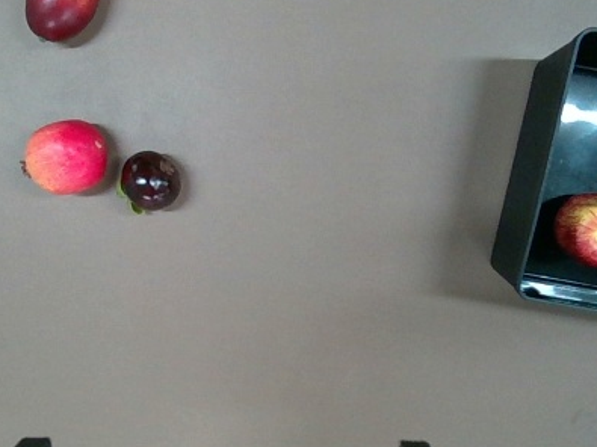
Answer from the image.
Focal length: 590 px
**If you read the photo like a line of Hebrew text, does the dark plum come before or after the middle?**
After.

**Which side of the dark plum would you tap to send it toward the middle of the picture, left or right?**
Left.

